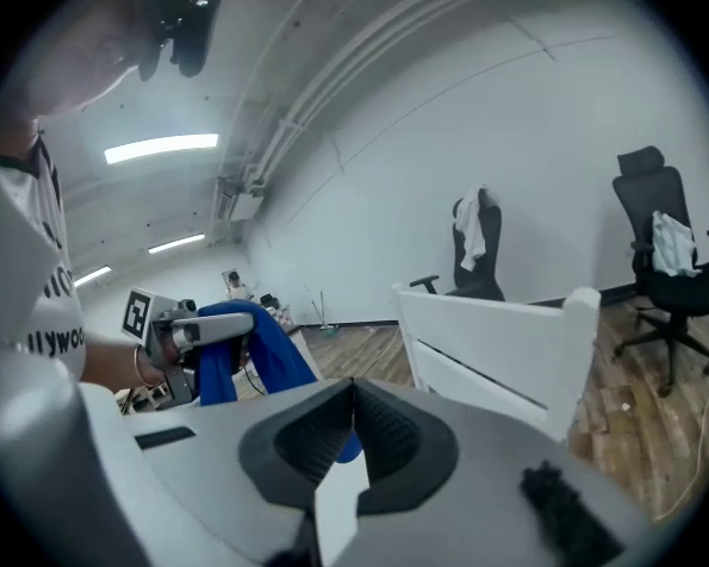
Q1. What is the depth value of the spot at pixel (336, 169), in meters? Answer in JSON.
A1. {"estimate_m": 2.127}

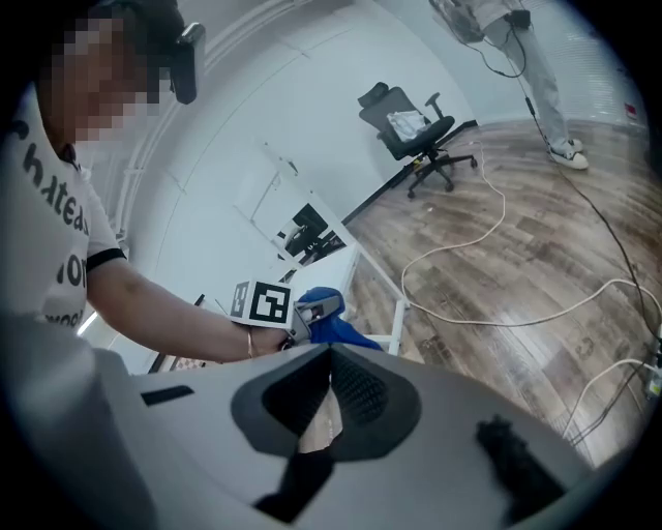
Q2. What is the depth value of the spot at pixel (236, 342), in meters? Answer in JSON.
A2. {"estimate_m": 0.188}

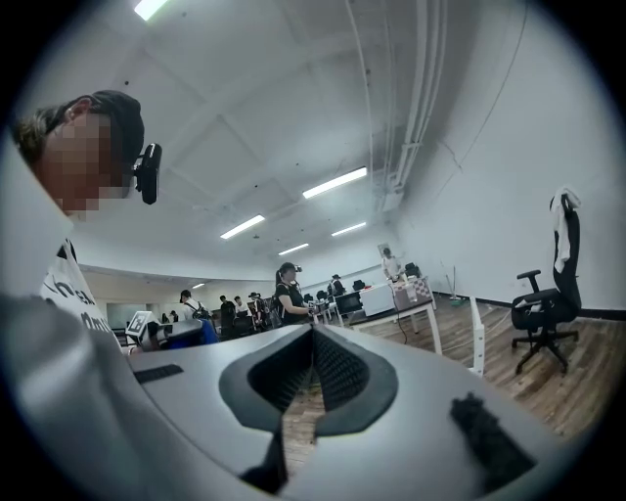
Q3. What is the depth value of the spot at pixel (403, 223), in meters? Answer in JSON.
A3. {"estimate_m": 4.473}

